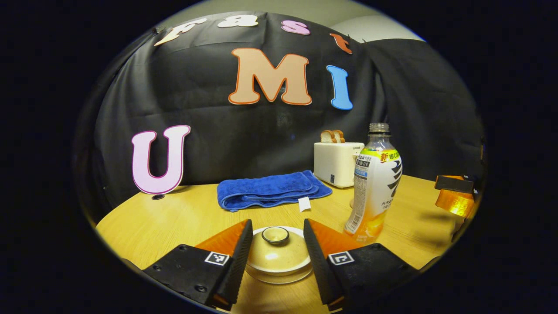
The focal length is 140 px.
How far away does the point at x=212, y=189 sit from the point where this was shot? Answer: About 18.1in.
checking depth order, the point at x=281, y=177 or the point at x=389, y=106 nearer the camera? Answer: The point at x=281, y=177.
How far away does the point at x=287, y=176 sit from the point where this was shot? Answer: About 19.9in.
